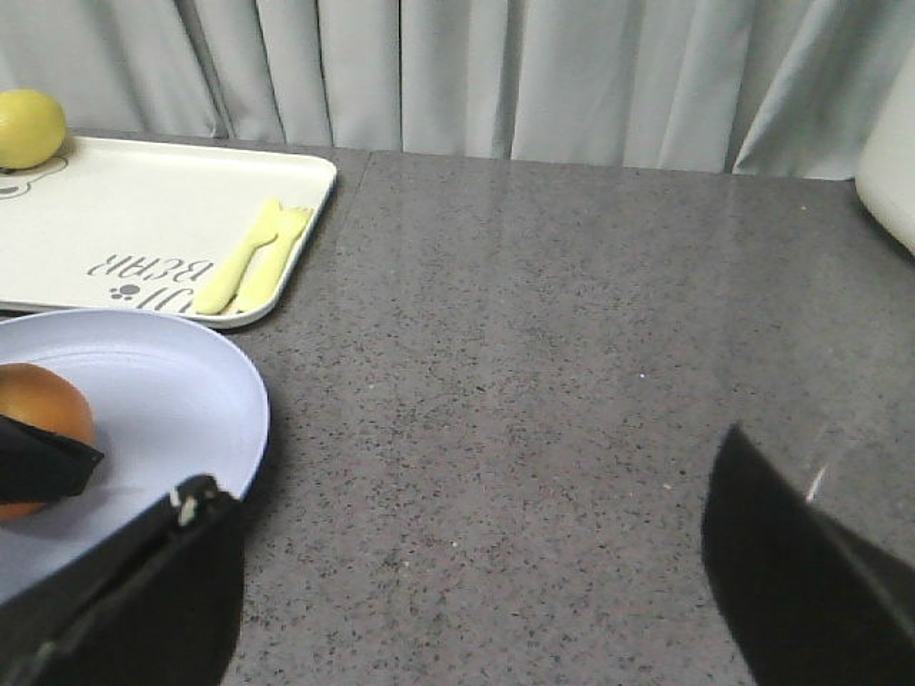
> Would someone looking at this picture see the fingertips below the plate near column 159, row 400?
yes
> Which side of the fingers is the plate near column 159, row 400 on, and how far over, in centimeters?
left by 17.5 cm
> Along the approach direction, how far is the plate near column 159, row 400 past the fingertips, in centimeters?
about 26.9 cm
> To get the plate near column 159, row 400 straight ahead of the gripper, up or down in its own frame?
down
